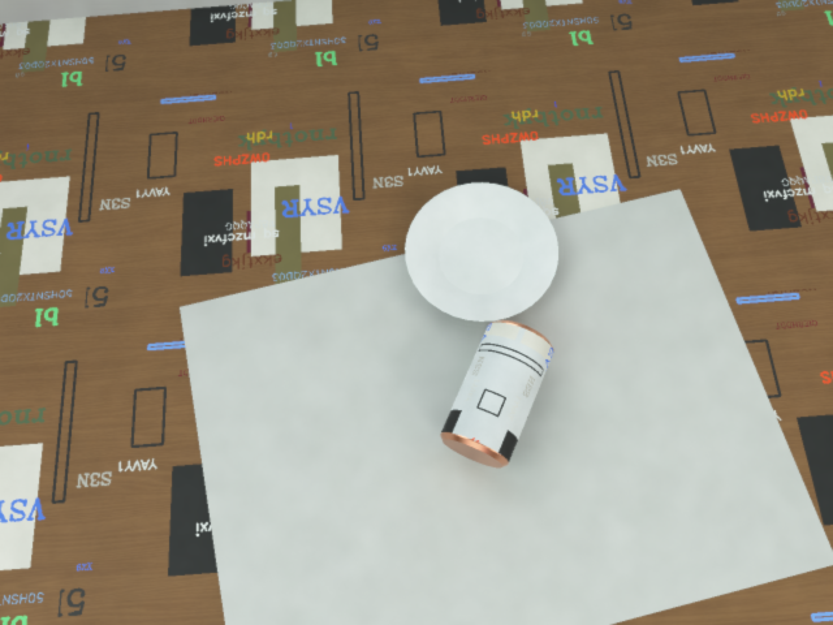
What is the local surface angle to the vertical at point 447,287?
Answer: approximately 66 deg
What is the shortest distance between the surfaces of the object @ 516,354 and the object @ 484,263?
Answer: approximately 1.1 centimeters
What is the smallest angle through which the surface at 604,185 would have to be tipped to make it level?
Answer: approximately 0 deg
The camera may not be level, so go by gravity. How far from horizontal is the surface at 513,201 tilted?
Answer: approximately 21 deg
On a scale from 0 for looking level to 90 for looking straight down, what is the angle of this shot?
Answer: approximately 69 deg
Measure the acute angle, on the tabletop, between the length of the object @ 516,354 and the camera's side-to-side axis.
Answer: approximately 66 deg
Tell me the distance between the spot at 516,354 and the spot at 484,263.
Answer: approximately 13.5 centimeters
